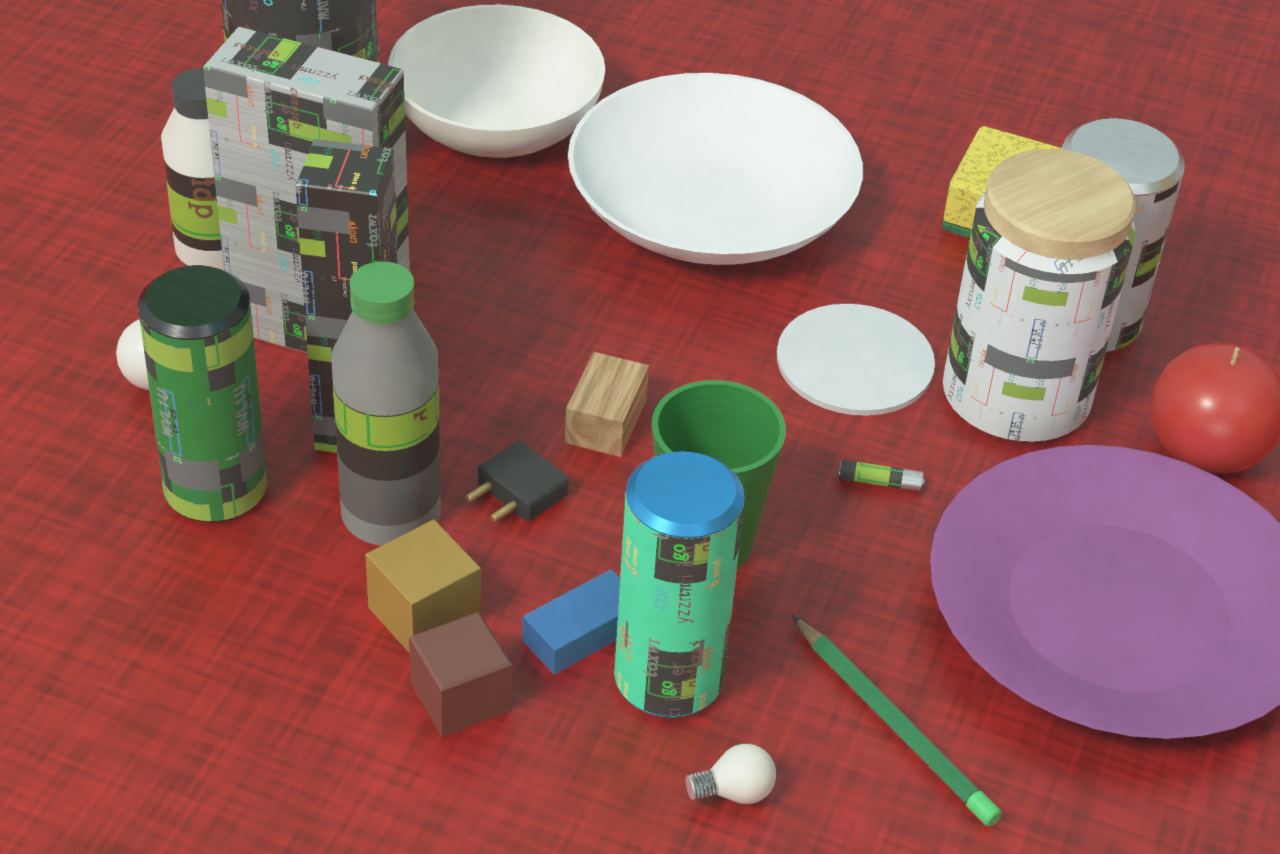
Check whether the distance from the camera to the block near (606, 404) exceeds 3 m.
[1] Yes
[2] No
2
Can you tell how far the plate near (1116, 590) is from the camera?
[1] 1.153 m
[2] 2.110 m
1
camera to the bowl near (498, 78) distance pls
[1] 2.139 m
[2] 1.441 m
2
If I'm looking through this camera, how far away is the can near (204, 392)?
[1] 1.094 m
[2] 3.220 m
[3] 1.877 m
1
